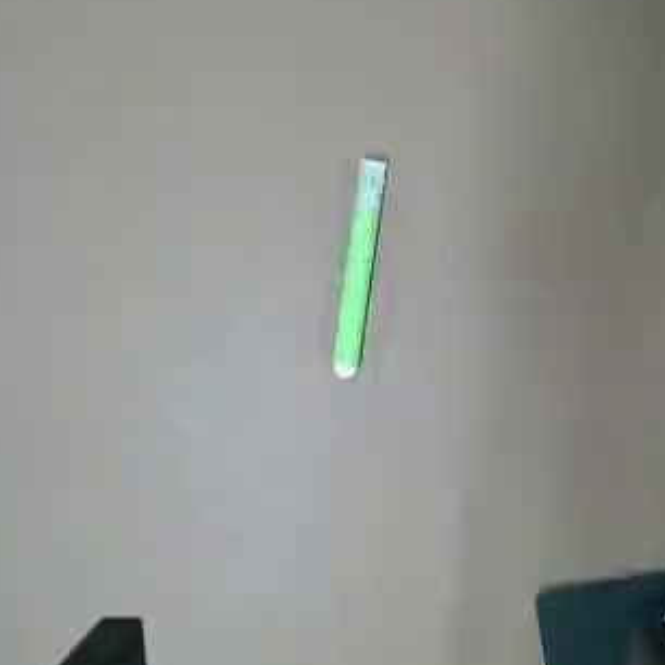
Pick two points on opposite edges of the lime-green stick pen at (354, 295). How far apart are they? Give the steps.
Real size ≈ 13.6 cm
Edges: (343, 377), (375, 158)
Apparent size = √((375 − 343)² + (377 − 158)²) = 221 px
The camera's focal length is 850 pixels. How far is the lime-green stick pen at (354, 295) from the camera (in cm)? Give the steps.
Distance = focal length × real size ÷ apparent size = 850 × 13.6 ÷ 221 = 52.3 cm
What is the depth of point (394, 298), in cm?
52.7
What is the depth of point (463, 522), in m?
0.554
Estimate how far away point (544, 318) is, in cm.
52.8
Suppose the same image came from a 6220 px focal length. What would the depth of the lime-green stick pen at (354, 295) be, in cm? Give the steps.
Distance = focal length × real size ÷ apparent size = 6220 × 13.6 ÷ 221 = 382.8 cm
